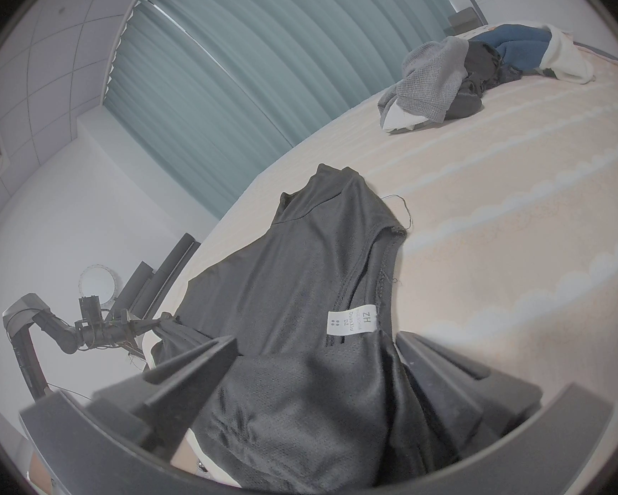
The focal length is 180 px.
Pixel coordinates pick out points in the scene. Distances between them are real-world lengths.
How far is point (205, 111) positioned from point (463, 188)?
2.18 metres

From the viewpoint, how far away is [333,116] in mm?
1277

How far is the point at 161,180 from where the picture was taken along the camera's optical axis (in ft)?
6.54

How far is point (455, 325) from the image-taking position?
8.3cm

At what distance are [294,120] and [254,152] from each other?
1.788ft

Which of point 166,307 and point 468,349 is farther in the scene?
point 166,307

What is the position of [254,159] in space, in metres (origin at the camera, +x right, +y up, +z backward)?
(-0.564, 0.907, -1.766)

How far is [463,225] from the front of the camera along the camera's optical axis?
0.11 metres

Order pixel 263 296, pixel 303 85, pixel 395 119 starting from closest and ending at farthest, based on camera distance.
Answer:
1. pixel 263 296
2. pixel 395 119
3. pixel 303 85

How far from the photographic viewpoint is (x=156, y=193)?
1.95 metres

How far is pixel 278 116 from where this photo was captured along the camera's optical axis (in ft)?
4.53

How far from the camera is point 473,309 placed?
80 millimetres

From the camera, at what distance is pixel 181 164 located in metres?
1.95

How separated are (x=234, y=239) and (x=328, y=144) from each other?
44.2 centimetres

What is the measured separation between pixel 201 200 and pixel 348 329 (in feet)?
9.56

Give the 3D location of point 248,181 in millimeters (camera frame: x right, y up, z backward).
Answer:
(-702, 757, -2000)

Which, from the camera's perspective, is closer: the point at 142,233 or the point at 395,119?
the point at 395,119

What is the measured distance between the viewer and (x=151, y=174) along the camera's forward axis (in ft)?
6.24

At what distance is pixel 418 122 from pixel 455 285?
0.883 feet

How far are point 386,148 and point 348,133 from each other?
1.015 ft

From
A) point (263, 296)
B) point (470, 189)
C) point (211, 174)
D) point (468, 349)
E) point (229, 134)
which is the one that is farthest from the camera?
point (211, 174)

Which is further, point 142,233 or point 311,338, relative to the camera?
point 142,233

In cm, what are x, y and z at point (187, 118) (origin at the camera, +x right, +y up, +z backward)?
(-127.2, 133.4, -146.3)
